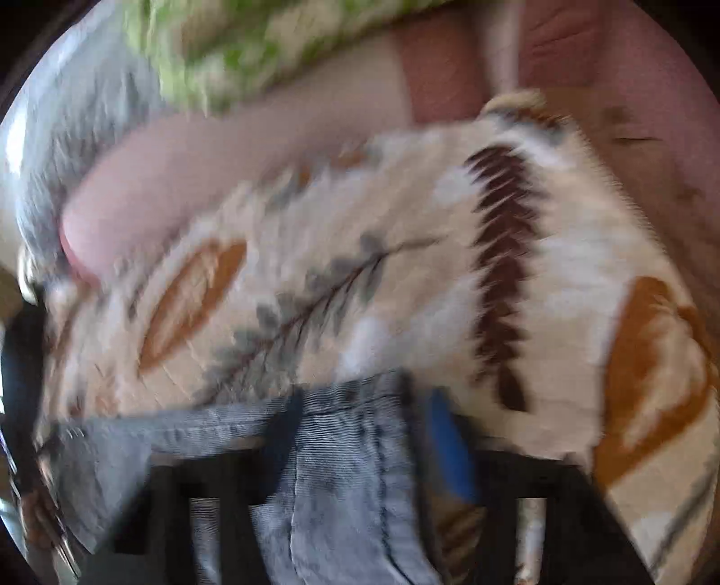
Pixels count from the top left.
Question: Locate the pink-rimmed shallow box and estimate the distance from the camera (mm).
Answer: This image doesn't seem to have a pink-rimmed shallow box in it.

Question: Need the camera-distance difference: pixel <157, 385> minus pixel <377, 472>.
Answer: Roughly 69mm farther from the camera.

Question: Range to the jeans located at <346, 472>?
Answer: Looks like 119mm.

